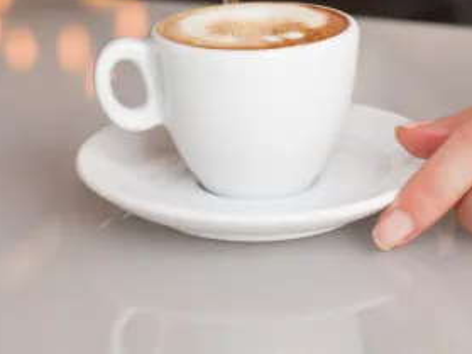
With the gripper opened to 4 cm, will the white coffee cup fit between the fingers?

no

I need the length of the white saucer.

13.3 cm

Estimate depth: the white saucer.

83.8 cm

